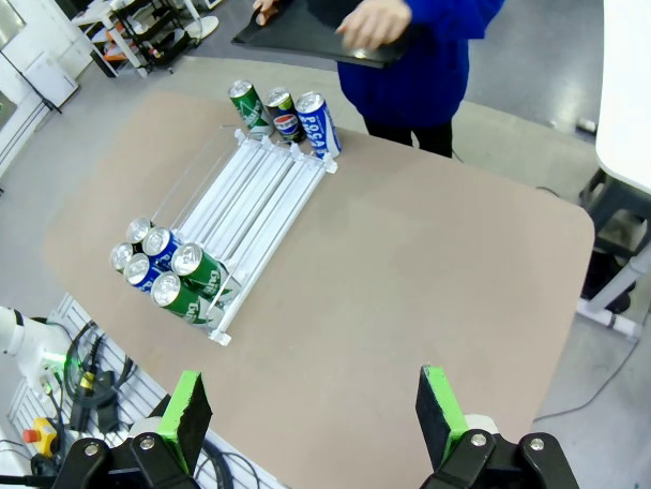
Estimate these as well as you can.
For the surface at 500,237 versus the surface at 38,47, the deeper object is the surface at 38,47.
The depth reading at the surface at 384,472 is 47 cm.
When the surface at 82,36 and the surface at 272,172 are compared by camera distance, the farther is the surface at 82,36.
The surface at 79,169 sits 233 cm from the camera.
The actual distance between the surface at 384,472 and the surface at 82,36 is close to 436 cm.
